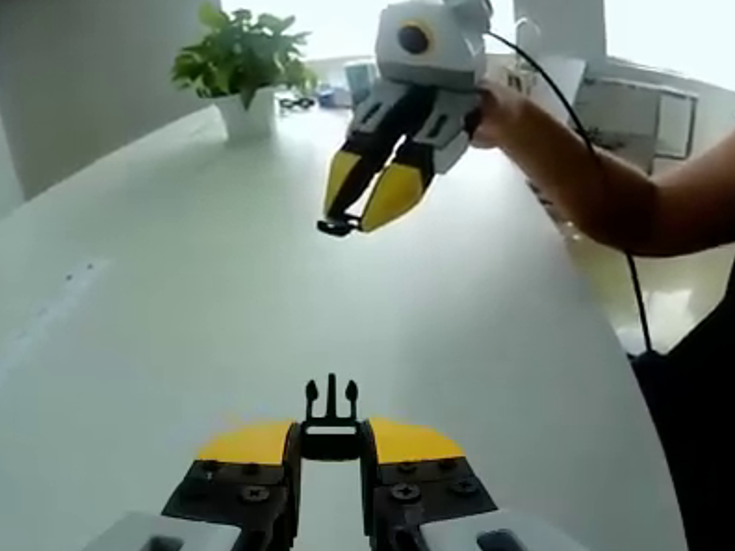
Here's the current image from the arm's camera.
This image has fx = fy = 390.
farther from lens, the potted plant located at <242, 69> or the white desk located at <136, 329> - The potted plant.
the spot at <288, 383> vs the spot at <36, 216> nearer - The spot at <288, 383>.
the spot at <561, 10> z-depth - 67.4 inches.
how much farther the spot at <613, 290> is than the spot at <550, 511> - 52.0 inches.
